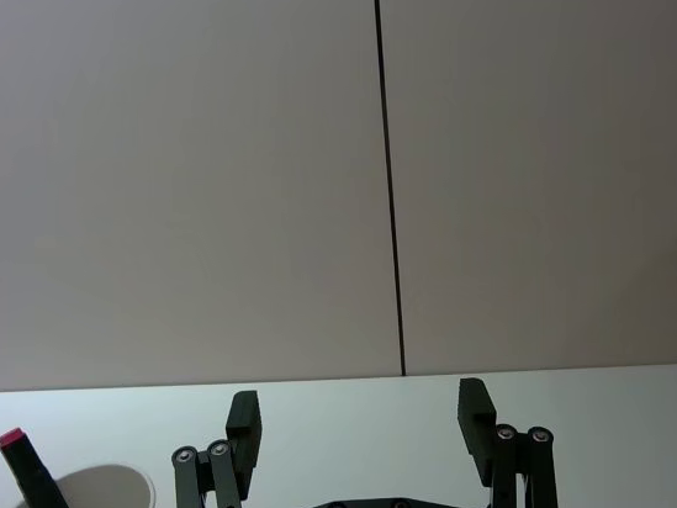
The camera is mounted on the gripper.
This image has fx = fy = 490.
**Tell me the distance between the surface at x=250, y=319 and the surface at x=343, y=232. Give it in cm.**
14.9 centimetres

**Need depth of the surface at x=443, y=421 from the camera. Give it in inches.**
18.8 inches

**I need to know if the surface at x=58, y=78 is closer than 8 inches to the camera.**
No

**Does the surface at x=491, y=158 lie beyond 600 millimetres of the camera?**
No

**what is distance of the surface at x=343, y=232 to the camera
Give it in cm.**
48.8 centimetres

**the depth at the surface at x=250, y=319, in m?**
0.541 metres

